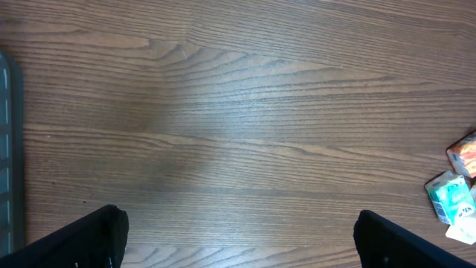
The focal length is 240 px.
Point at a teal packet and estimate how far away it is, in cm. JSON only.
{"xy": [447, 188], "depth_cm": 38.7}
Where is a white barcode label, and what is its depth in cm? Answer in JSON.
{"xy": [439, 207], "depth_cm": 40.0}
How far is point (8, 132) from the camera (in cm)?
25.9
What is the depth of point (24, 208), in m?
0.305
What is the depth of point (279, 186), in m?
0.363
